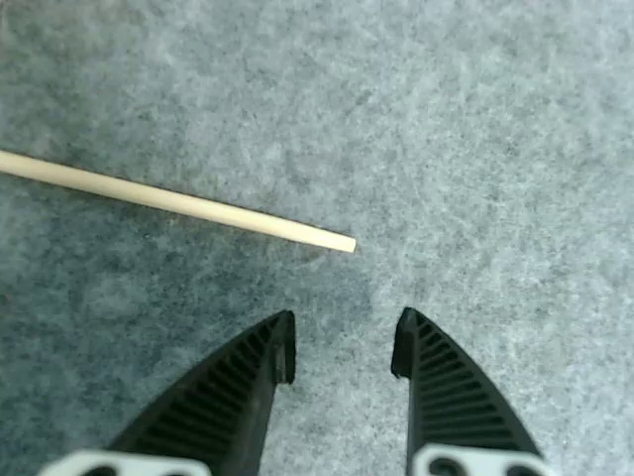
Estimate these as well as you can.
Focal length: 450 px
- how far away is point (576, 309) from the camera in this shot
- 15.1 centimetres
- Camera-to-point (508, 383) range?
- 14.5 centimetres
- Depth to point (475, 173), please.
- 15.1 centimetres
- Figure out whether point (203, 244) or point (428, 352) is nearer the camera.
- Point (428, 352)
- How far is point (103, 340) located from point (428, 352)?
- 8.9 centimetres
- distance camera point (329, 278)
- 14.0 centimetres
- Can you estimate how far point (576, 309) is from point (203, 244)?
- 12.4 centimetres
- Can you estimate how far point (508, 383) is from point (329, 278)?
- 6.7 centimetres
